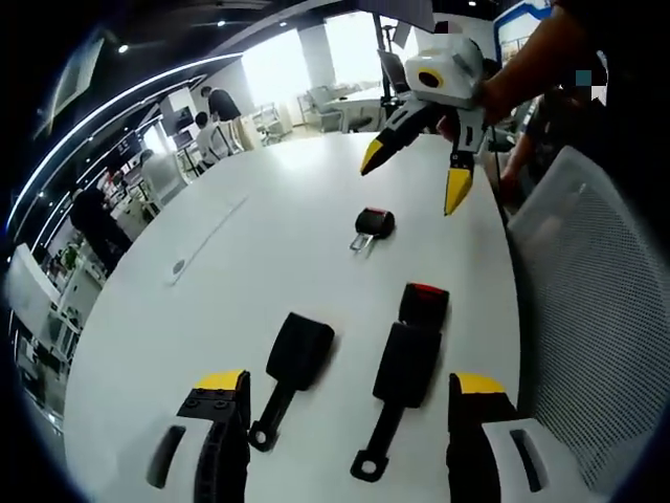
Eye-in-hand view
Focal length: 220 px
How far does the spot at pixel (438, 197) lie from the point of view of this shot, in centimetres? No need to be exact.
36 cm
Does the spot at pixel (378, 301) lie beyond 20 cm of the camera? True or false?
True
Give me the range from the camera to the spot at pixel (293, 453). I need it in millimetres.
156 mm
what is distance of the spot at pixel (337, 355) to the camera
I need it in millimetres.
220 mm
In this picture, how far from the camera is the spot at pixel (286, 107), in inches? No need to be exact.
143 in
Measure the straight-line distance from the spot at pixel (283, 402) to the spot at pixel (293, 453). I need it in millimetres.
56 mm
